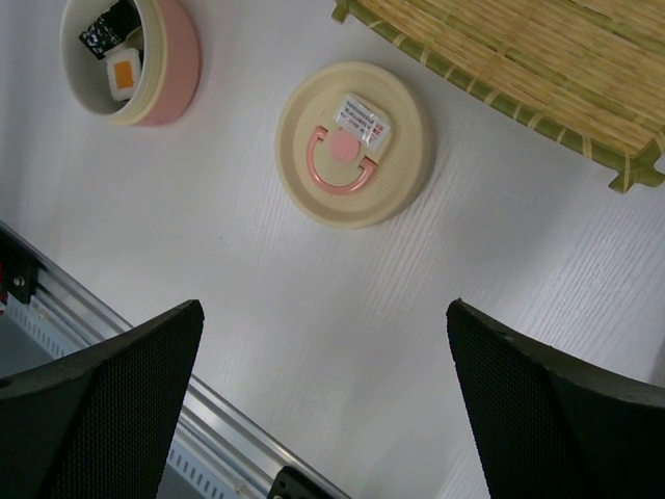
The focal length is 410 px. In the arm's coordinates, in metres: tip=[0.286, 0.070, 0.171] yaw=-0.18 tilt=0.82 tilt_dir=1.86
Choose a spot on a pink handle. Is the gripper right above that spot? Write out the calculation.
Pink handle: at (368, 165)
Going straight down, the gripper lands at: (423, 249)
Offset right in the picture ~ -0.036 m
Offset up in the picture ~ 0.058 m
Picture right, in the arm's axes = (cos(yaw), sin(yaw)) = (cos(-0.18), sin(-0.18)) = (0.984, -0.179)
Picture up, in the arm's axes = (-sin(yaw), cos(yaw)) = (0.179, 0.984)
Move = offset right * picture right + offset up * picture up = -0.036 * (0.984, -0.179) + 0.058 * (0.179, 0.984) = (-0.025, 0.064) m
Goal = tip + move = (0.286, 0.070) + (-0.025, 0.064) = (0.261, 0.134) m
Length of the move = sqrt((-0.025)**2 + 0.064**2) = 0.069 m
Lined up (within 0.02 m)? 0.069 >= 0.02, so no
